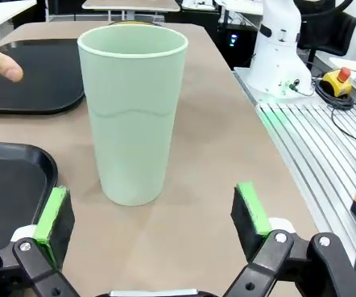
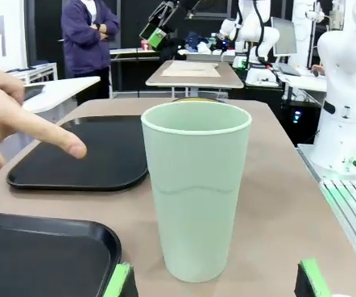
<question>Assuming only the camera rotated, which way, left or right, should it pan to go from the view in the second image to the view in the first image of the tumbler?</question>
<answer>right</answer>
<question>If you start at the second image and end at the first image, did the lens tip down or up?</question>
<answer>down</answer>
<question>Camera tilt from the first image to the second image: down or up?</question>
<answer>up</answer>
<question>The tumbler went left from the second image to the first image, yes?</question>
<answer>yes</answer>
